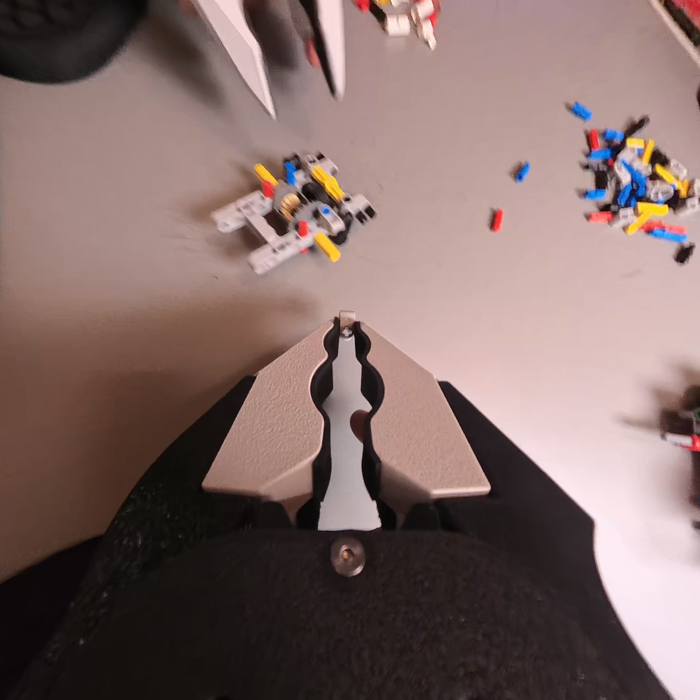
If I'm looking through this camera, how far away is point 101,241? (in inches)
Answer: 7.1 in
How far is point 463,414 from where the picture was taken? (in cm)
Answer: 8.2 cm
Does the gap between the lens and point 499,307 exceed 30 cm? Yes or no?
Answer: no
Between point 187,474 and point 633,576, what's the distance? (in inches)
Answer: 9.4 in
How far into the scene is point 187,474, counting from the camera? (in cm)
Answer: 6.6 cm
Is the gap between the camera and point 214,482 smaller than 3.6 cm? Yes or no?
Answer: no
